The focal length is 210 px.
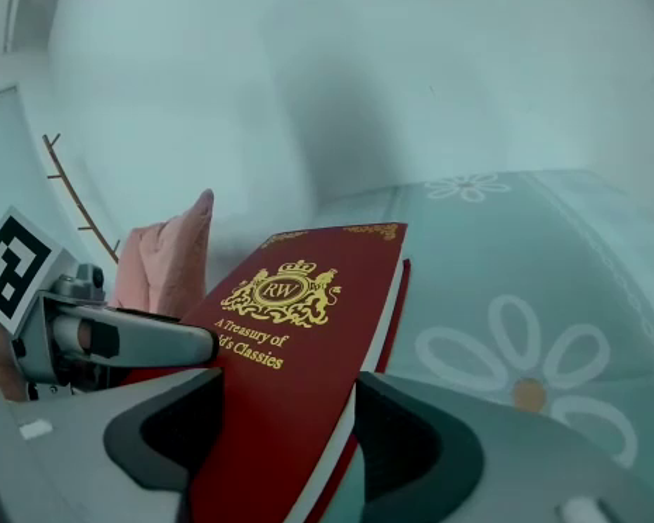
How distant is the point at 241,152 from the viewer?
21.88 inches

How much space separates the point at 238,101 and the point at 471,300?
66.6 cm

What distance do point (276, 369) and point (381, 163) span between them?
1.595 ft

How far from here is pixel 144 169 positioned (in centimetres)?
73.0

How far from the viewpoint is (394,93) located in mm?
371

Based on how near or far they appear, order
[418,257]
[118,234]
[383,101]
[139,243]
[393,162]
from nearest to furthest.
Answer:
[418,257] < [383,101] < [393,162] < [139,243] < [118,234]

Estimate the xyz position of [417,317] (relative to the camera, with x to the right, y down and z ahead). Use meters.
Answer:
(0.107, 0.064, 0.242)

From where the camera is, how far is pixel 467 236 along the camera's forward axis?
0.987 feet

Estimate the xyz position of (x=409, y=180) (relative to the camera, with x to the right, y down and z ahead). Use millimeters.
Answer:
(193, -185, 470)

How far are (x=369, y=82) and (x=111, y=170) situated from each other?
141.9 centimetres

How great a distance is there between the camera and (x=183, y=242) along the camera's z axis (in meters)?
0.331

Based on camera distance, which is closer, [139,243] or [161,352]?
[161,352]

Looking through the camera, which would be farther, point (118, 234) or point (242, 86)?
point (118, 234)

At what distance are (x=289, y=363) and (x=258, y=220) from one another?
0.644 m

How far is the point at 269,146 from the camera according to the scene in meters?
0.522

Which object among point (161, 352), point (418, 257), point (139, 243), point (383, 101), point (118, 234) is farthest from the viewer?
point (118, 234)

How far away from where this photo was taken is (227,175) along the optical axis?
0.615 meters

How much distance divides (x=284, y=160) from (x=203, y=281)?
1.242 feet

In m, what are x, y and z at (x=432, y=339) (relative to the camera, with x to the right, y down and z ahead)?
(0.116, 0.082, 0.215)

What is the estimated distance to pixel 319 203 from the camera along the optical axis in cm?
57.2

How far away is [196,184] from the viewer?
681 mm

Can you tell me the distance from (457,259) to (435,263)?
0.032 m

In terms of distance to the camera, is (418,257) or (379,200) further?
(379,200)
